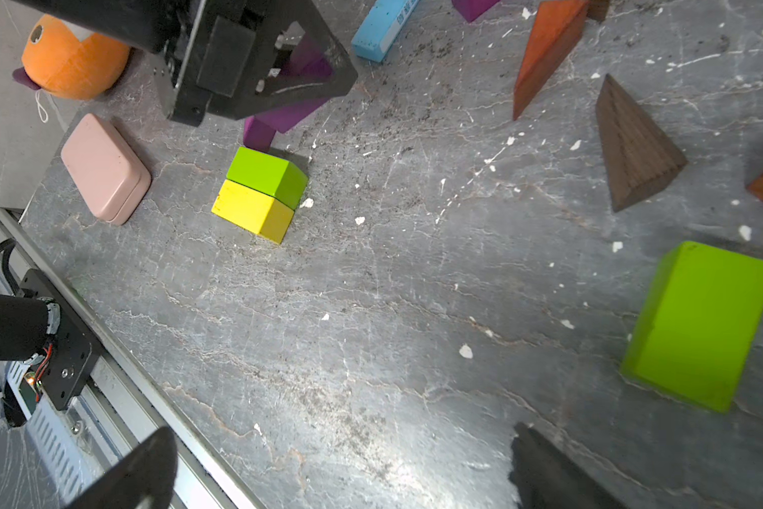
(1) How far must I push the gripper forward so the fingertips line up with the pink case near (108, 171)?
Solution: Something like 12.0 in.
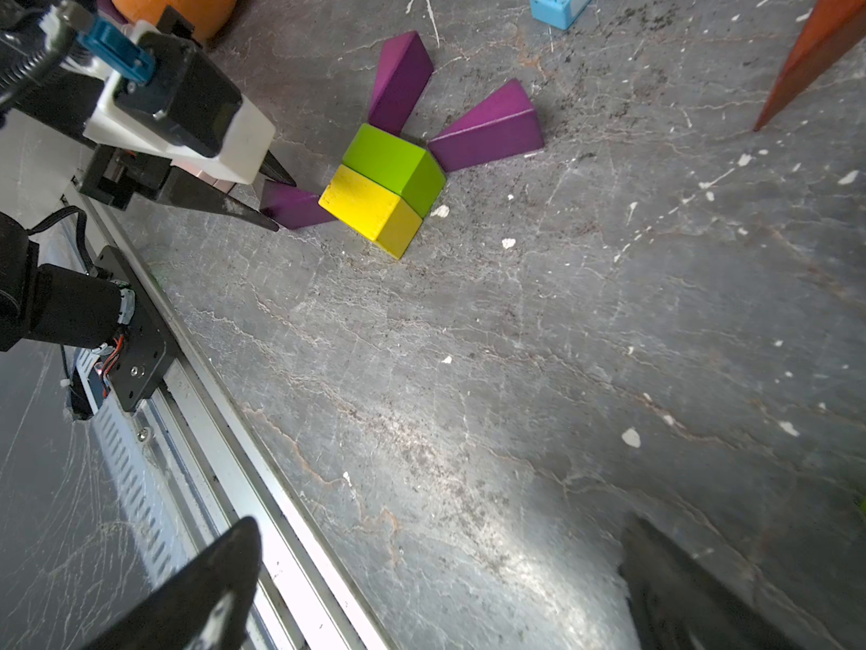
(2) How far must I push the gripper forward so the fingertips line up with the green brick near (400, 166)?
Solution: Something like 6.8 in.
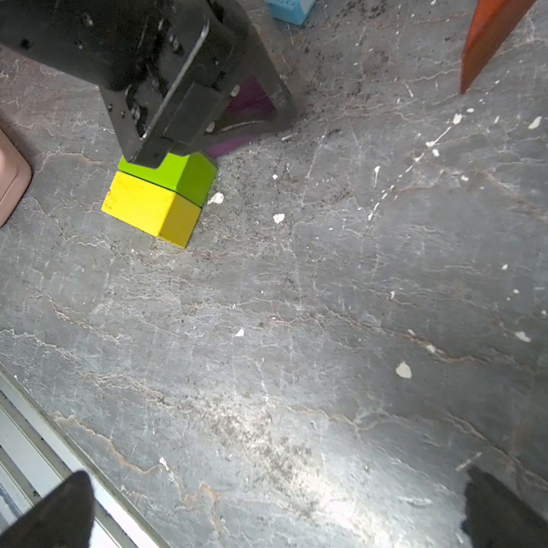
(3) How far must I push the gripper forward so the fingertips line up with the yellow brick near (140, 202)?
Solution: Something like 7.1 in.
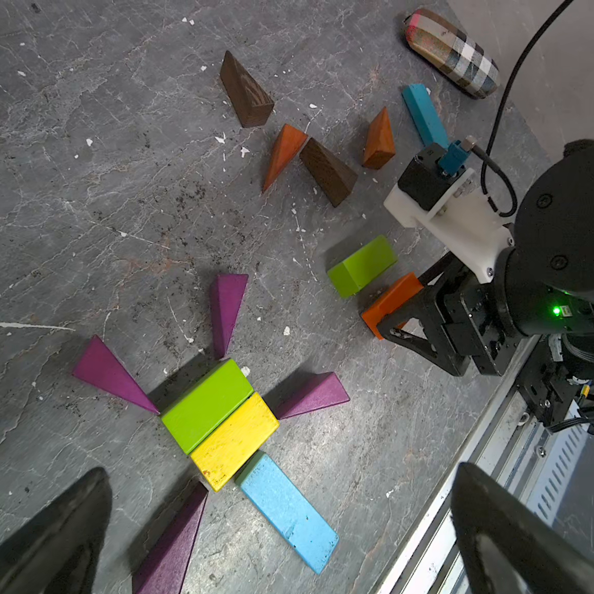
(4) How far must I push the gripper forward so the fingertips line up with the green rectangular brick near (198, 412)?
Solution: Something like 4.3 in.
